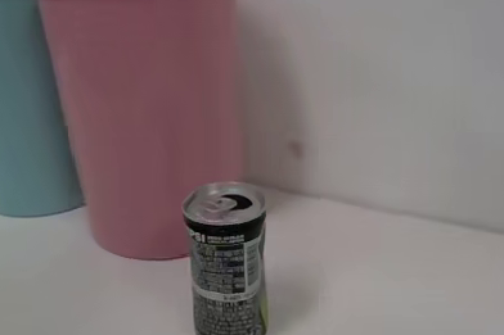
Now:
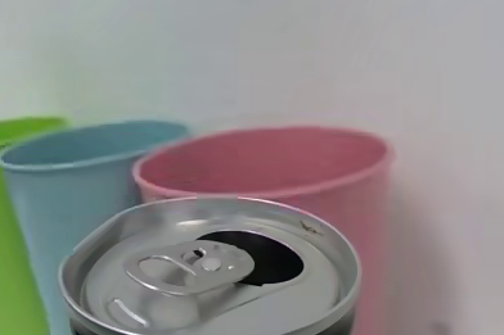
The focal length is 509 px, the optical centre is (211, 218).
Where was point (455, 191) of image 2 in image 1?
[302, 22]
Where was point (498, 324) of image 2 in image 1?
[335, 135]
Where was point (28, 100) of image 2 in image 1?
out of view
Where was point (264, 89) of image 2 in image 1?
out of view
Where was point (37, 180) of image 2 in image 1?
out of view
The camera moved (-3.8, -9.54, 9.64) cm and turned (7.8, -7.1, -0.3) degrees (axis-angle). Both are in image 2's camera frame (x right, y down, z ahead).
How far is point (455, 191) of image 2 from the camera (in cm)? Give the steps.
In image 1: (302, 22)
Lens distortion: small
Corrected for the turn = (302, 22) rotated by (-7.8, 7.1, 0.3) degrees = (365, 94)
Disparity in y = 94 - 191 = -97 px
Pixels from centre = 94 - 218 = -124 px
Depth = (focal length * move down - pixels from centre * move ahead) / disparity = (509 * (-9.54) - (-124) * 9.64) / (-97) = (-4855.86 - (-1195.36)) / (-97) = -3660.5 / (-97) = 37.7 cm
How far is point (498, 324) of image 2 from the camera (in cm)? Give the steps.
In image 1: (335, 135)
Lens distortion: small
Corrected for the turn = (335, 135) rotated by (-7.8, 7.1, 0.3) degrees = (403, 204)
Disparity in y = 204 - 324 = -120 px
Pixels from centre = 204 - 218 = -14 px
Depth = (focal length * move down - pixels from centre * move ahead) / disparity = (509 * (-9.54) - (-14) * 9.64) / (-120) = (-4855.86 - (-134.96)) / (-120) = -4720.9 / (-120) = 39.3 cm
